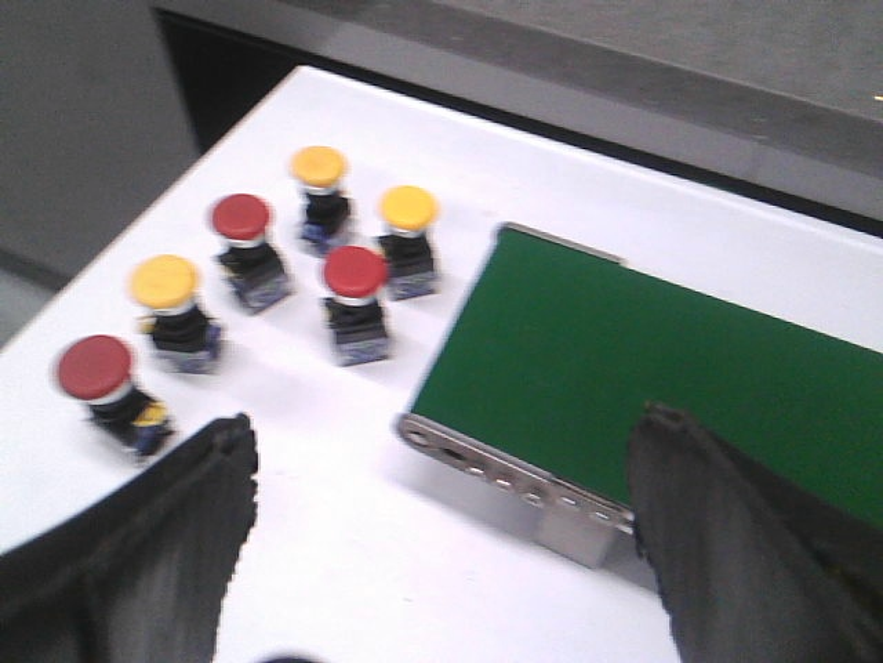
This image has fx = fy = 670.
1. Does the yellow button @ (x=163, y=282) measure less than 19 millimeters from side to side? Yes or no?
no
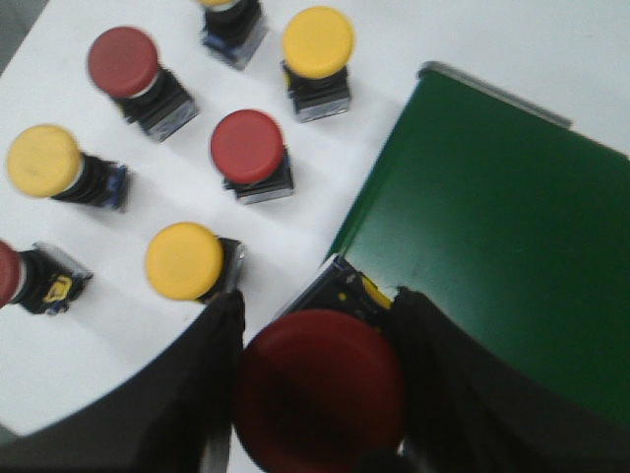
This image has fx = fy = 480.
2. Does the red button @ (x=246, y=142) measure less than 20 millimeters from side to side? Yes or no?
no
